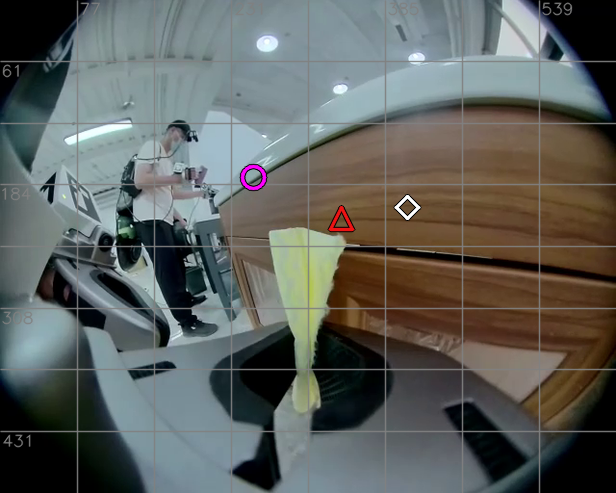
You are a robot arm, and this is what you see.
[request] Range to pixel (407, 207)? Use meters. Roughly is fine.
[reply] 0.07 metres or so.
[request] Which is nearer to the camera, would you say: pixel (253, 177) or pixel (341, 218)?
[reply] It's pixel (341, 218).
